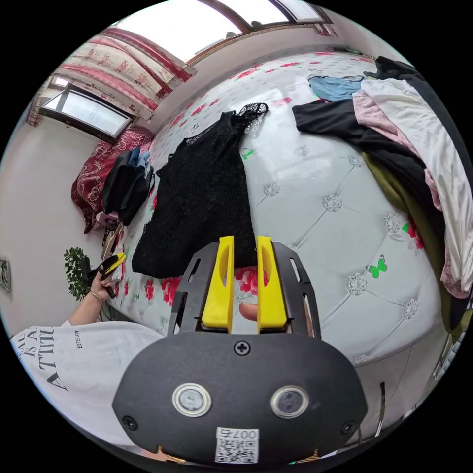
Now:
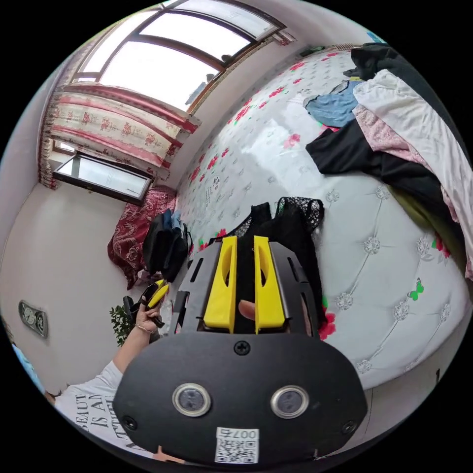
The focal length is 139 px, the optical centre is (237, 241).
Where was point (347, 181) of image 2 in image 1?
[321, 141]
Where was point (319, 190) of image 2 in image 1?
[291, 144]
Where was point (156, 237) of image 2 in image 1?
[117, 171]
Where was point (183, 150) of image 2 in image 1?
[172, 96]
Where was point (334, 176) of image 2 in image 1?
[310, 135]
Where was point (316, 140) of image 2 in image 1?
[305, 105]
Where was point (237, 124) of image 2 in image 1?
[237, 81]
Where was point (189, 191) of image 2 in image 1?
[166, 135]
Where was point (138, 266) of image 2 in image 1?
[97, 208]
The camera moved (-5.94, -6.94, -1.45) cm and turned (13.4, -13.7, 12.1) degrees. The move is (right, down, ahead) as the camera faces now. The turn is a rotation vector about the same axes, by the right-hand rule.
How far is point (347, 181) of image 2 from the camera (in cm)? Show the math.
Match in image 1: (321, 141)
Lens distortion: too large to triangulate
Depth ≈ 25.7 cm
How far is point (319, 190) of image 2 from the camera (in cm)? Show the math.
Match in image 1: (291, 144)
Lens distortion: too large to triangulate
Depth ≈ 31.4 cm
